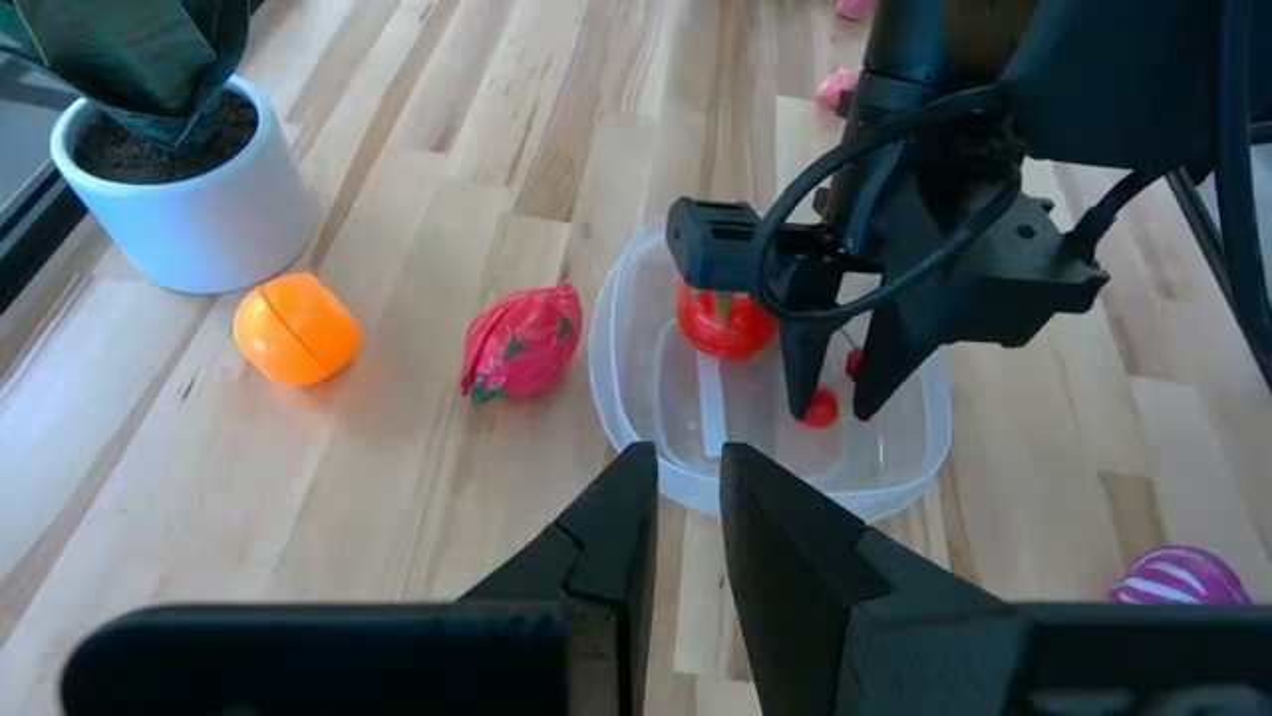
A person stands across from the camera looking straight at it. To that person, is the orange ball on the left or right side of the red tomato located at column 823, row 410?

right

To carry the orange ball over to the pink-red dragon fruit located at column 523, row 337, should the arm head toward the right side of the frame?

yes

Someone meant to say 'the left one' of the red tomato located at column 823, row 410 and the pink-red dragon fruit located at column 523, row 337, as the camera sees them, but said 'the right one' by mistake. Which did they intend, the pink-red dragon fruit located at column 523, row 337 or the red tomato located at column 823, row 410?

the pink-red dragon fruit

